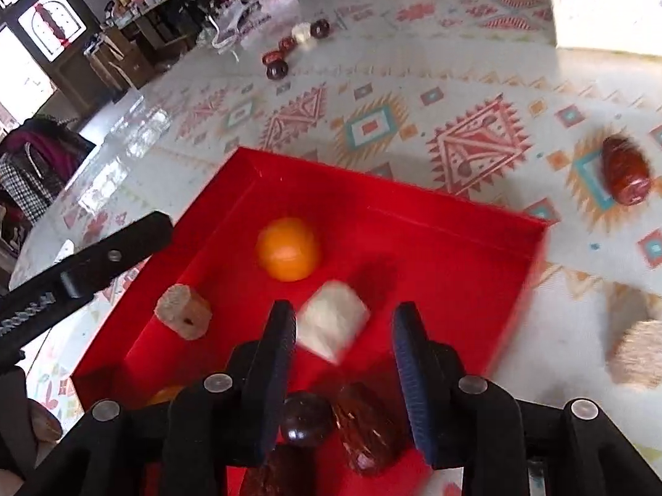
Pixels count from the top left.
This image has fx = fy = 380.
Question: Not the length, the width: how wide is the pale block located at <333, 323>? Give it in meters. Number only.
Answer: 0.031

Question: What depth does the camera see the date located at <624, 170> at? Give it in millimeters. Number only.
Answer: 155

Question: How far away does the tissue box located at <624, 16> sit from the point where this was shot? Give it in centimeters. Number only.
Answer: 20.6

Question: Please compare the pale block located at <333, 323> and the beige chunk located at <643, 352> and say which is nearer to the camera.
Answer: beige chunk

